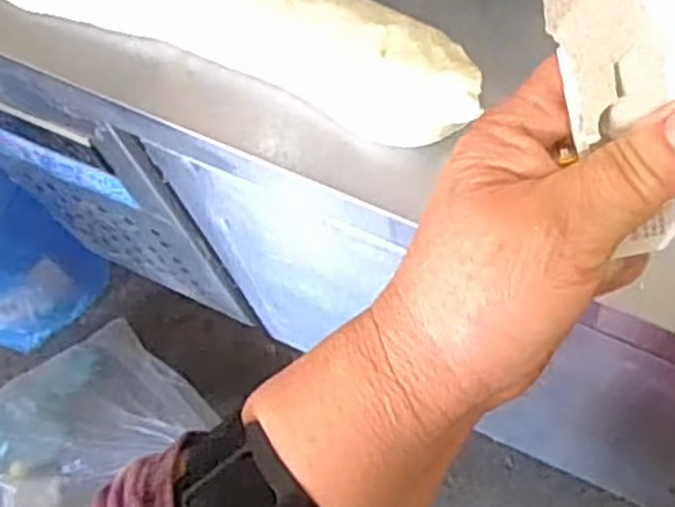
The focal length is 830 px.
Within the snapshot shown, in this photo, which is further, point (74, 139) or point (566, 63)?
point (74, 139)

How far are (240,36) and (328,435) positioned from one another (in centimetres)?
41.2

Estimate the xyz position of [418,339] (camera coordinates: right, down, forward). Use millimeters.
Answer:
(23, 24, 230)

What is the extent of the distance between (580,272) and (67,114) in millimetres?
599

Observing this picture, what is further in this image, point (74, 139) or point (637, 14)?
point (74, 139)

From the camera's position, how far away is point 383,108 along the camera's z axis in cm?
56.2

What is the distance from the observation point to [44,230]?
125.4cm

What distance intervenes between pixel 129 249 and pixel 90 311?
34.0 centimetres

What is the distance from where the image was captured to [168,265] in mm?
1087

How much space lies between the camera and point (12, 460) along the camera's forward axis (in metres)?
1.261

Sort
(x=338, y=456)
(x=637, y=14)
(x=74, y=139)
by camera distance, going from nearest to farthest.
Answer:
1. (x=637, y=14)
2. (x=338, y=456)
3. (x=74, y=139)

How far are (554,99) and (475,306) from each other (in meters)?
0.062

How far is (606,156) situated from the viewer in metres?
0.217

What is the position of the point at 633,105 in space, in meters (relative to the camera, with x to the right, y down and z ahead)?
(0.082, -0.041, 0.221)

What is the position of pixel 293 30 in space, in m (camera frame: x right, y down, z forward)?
(-0.028, -0.152, 0.573)

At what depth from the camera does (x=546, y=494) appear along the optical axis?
122.5 centimetres

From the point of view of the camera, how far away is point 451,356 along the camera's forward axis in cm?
22.7

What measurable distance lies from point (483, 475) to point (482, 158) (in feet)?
3.480

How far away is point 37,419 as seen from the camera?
128.1cm

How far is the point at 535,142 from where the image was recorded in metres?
0.226

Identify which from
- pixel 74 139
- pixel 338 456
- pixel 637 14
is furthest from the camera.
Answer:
pixel 74 139

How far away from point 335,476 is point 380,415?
0.070 feet
